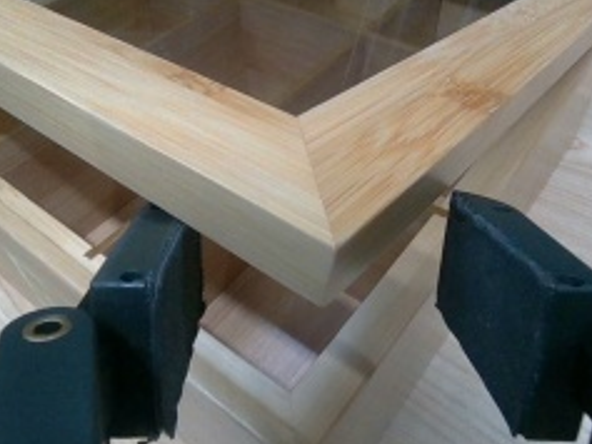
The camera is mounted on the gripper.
Distance of the point at x=106, y=150 from camera < 60 mm? Answer: No.
Estimate the true distance between the point at x=106, y=150 and the point at x=198, y=165. Answer: About 23 mm.
Work out how far the point at x=241, y=243 is from the camera's viewpoint. Answer: About 85 mm.
Give me the depth of the point at x=63, y=118. Answer: About 105 mm.
Tell me by how much the point at x=31, y=188 is farther from the camera than the point at x=330, y=123. Answer: About 107 mm.
Measure the point at x=330, y=123 to the point at x=241, y=243, straight line. Answer: About 29 mm.
I'd like the distance from the camera to the point at x=198, y=165. Answer: About 84 mm.
How far is the point at x=143, y=412 from where the picture was taken? Answer: About 73 mm.
